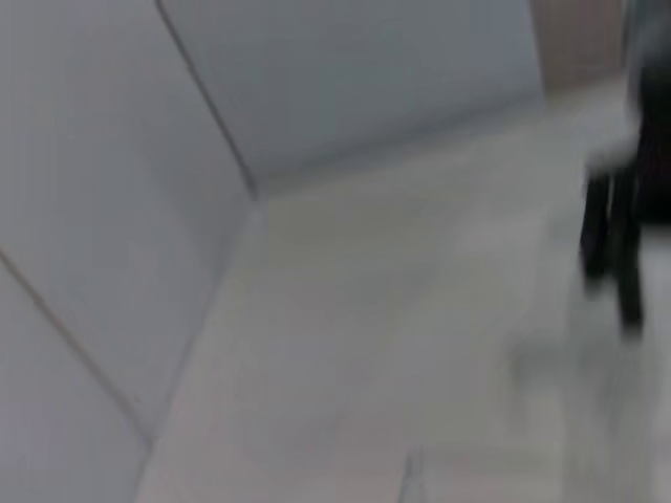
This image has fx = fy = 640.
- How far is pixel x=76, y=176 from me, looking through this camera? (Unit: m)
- 0.520 m
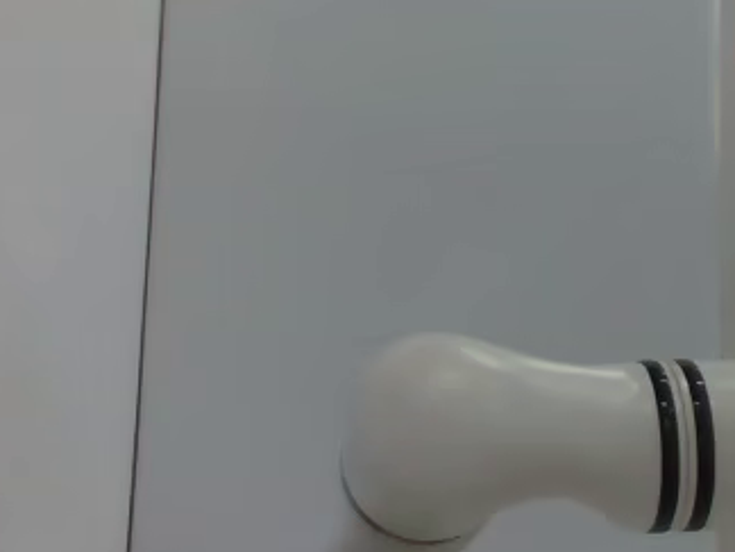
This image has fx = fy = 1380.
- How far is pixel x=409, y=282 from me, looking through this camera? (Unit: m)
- 0.921 m
